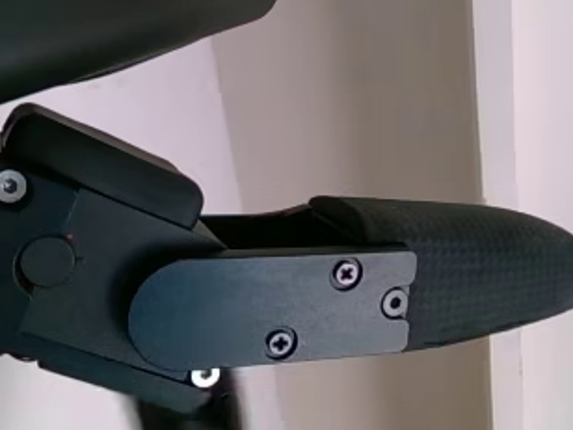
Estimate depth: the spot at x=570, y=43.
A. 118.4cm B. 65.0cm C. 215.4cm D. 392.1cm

B

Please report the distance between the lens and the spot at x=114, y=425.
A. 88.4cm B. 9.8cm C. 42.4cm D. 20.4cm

C

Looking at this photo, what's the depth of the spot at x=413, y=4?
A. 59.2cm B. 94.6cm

A

